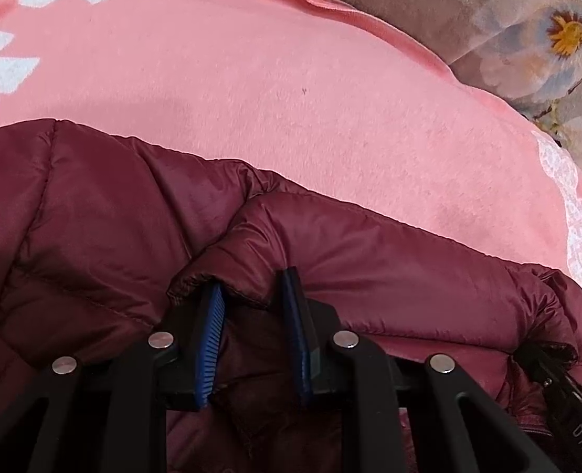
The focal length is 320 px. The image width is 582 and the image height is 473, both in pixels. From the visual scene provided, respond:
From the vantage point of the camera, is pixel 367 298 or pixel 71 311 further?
pixel 367 298

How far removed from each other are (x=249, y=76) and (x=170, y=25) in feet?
0.25

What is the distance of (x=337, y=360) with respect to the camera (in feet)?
0.25

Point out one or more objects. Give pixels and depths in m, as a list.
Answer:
- pink blanket (251, 65): 0.180 m
- maroon quilted puffer jacket (15, 233): 0.082 m

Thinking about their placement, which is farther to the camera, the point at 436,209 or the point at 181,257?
the point at 436,209

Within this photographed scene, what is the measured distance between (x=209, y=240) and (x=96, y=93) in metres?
0.11

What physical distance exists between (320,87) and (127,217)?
5.75 inches

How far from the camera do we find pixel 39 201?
0.291 ft

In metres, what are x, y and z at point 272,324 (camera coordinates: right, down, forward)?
(-0.006, 0.030, 0.106)

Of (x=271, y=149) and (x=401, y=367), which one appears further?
(x=271, y=149)

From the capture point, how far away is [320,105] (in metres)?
0.18

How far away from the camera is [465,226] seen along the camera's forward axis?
175 mm

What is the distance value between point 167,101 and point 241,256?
100 millimetres

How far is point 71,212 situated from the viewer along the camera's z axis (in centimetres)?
9.2

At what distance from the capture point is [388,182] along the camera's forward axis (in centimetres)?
16.9

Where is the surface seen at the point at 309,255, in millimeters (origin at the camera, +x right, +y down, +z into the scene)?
(7, 7, 120)

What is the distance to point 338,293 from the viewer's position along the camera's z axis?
0.12 m

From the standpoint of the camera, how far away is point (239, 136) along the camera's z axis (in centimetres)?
15.2
